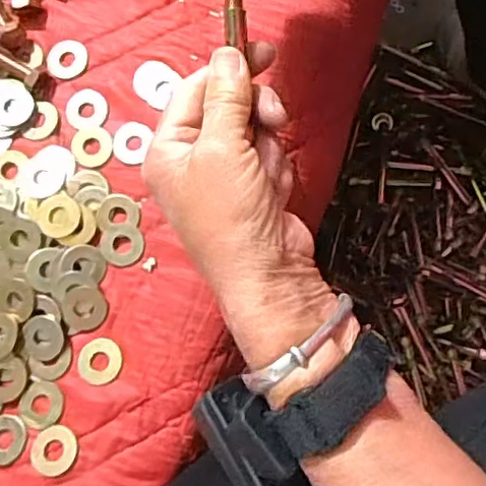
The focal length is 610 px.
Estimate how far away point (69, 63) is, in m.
0.374
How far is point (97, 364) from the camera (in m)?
0.335
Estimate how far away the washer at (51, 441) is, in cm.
32.6
